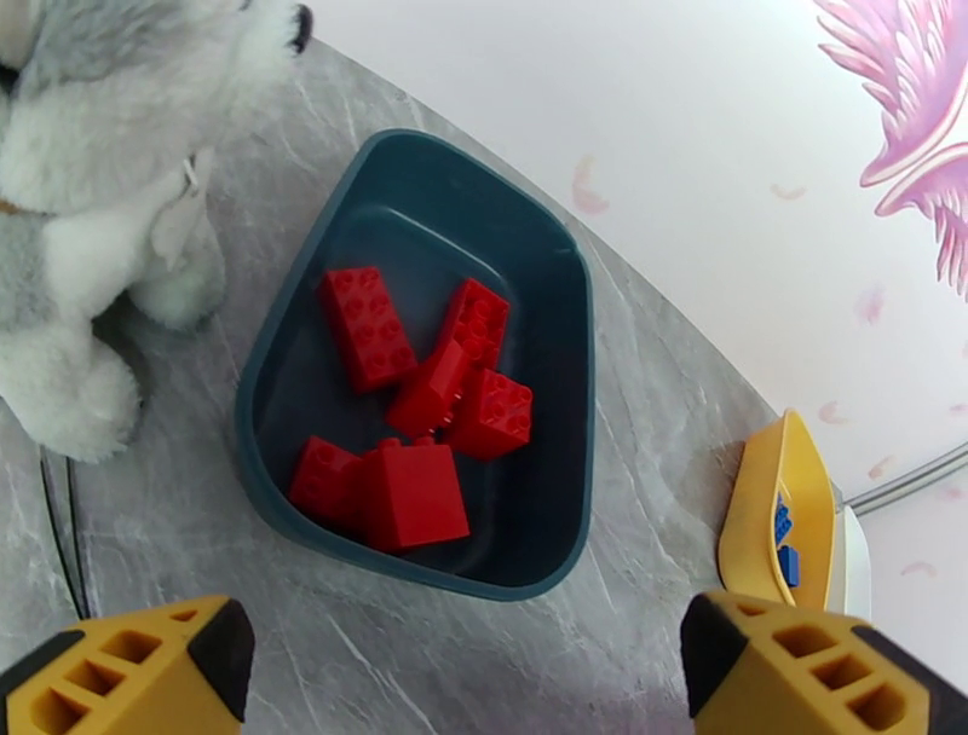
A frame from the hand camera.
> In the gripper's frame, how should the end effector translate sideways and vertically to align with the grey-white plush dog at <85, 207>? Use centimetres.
left 9.1 centimetres, up 8.0 centimetres
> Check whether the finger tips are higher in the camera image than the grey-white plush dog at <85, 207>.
no
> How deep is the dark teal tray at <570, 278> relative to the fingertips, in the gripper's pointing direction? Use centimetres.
25.8 centimetres
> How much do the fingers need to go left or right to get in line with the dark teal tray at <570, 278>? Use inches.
right 2.5 inches
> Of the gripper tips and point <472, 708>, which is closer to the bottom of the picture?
point <472, 708>
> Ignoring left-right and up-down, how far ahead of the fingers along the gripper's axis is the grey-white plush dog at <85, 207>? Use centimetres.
3.7 centimetres
